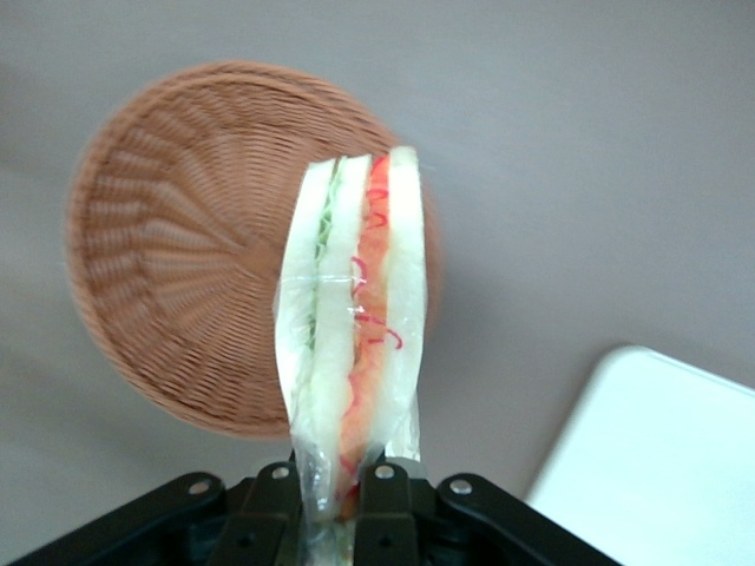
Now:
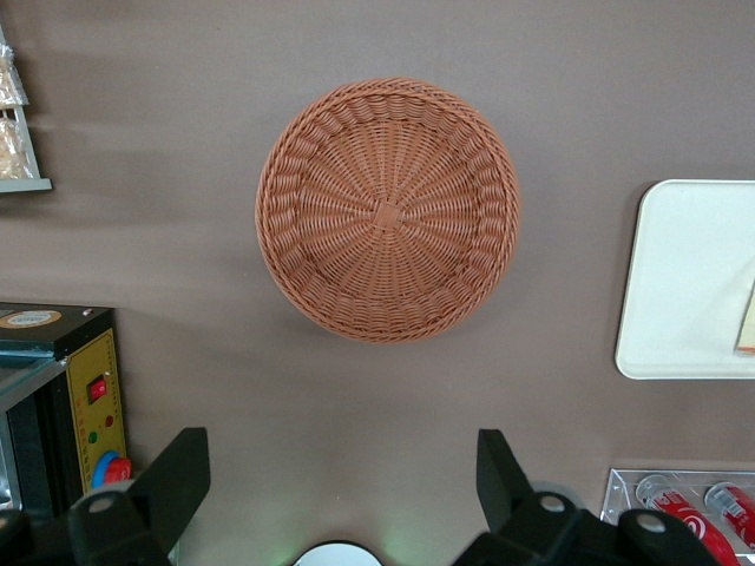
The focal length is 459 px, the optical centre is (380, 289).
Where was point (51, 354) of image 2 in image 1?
out of view
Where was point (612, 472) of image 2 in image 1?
out of view
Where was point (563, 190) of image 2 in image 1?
[504, 311]
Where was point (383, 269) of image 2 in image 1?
[235, 325]
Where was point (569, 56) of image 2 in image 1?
[568, 142]
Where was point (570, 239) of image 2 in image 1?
[493, 377]
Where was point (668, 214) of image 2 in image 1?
[629, 392]
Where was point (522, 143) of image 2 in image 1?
[470, 231]
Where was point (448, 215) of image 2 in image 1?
hidden
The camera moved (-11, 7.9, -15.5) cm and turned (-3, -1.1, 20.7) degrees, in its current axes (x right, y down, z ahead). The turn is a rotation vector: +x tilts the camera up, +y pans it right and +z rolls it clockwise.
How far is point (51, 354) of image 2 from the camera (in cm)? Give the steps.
Same point in image 1: out of view, so can't triangulate
Estimated depth: about 48.8 cm
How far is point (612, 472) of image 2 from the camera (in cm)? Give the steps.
Same point in image 1: out of view, so can't triangulate
Estimated depth: about 66.9 cm
